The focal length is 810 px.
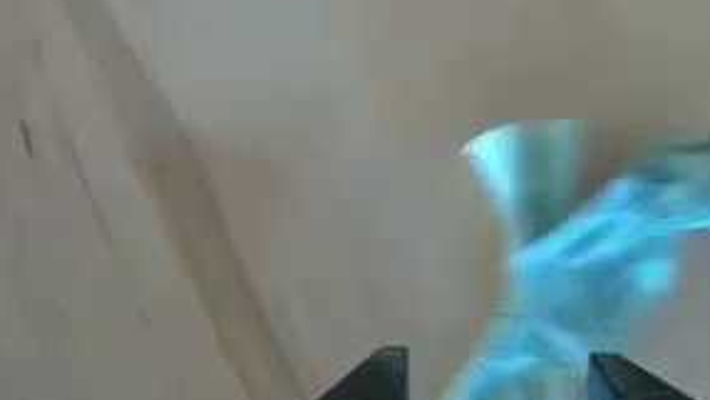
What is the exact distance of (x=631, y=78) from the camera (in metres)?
0.16

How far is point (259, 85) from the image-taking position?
0.16 metres

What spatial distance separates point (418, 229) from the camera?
15.5cm

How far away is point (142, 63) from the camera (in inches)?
6.22

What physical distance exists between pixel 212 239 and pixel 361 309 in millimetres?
31

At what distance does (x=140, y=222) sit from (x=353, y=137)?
4.3cm

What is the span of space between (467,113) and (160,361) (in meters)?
0.07

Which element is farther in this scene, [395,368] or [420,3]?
[420,3]

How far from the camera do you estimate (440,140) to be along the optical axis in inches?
6.21

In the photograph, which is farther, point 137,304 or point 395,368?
point 137,304

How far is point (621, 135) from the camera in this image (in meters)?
0.16

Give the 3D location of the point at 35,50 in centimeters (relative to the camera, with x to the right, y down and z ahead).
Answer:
(-5.9, -2.7, 15.8)

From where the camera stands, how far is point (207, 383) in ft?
0.49

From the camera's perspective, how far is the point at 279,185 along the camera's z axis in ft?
0.51

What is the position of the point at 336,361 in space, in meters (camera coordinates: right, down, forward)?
(-0.003, 0.031, 0.152)

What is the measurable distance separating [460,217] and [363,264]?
0.069 ft

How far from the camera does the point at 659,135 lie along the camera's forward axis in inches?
6.28

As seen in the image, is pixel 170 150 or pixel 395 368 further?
pixel 170 150

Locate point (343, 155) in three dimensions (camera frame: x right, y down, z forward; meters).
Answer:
(-0.002, -0.008, 0.157)

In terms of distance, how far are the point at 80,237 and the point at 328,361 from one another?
0.05 m
